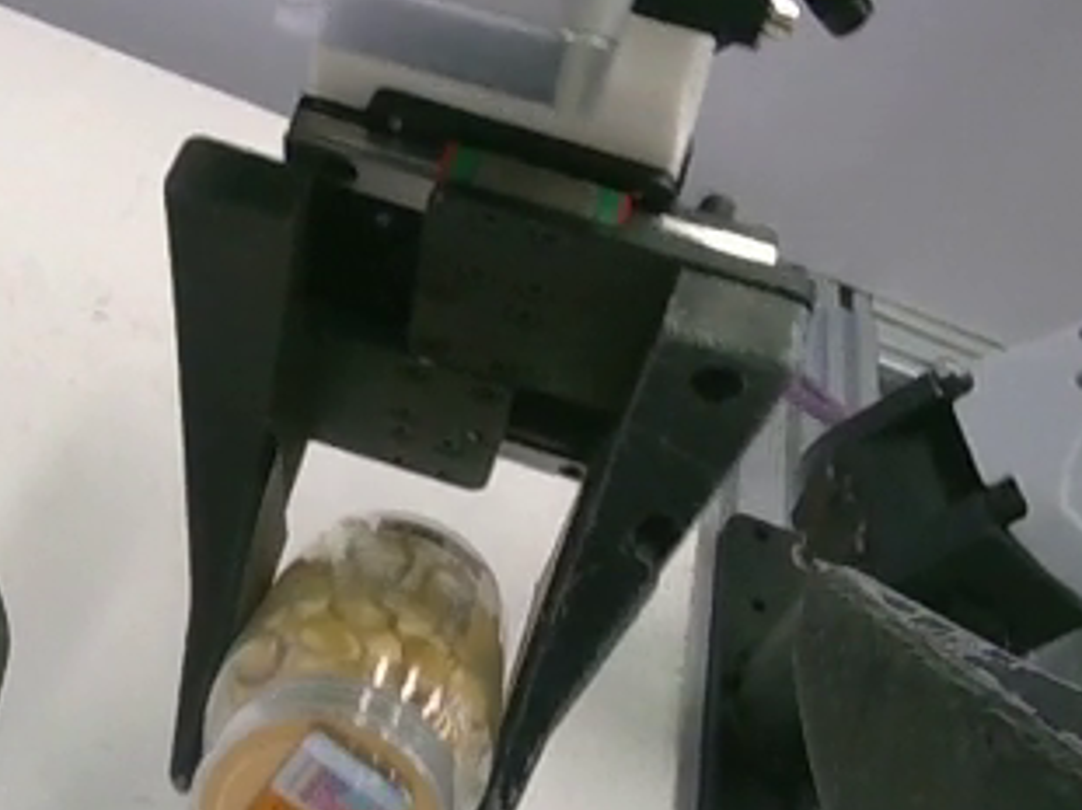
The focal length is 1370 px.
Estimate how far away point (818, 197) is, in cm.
69.6
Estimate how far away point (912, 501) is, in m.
0.403
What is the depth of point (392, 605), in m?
0.243
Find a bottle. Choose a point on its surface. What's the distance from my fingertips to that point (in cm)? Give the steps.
Where the fingertips would meet: at (389, 599), depth: about 14.9 cm
Bottle: at (361, 682), depth: about 21.4 cm
Forward = object depth - fingertip depth = 21.4 - 14.9 = 6.5 cm
Right of the fingertips: about -0.4 cm
Down from the fingertips: about 2.1 cm
Straight-line distance = sqrt(forward^2 + right^2 + down^2) = sqrt(6.5^2 + (-0.4)^2 + 2.1^2) = 6.8 cm
